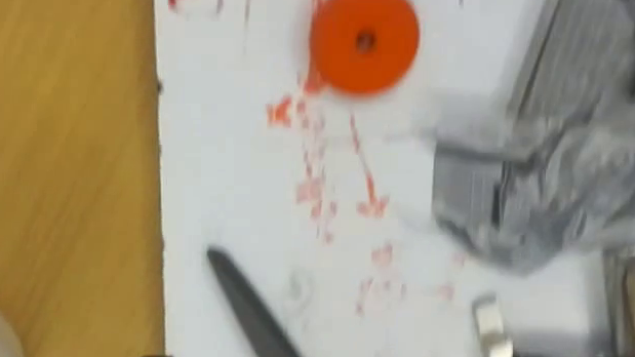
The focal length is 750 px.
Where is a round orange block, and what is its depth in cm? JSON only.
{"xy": [363, 23], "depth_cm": 25.2}
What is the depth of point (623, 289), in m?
0.295
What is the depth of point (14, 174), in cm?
27.6
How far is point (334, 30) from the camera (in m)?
0.253
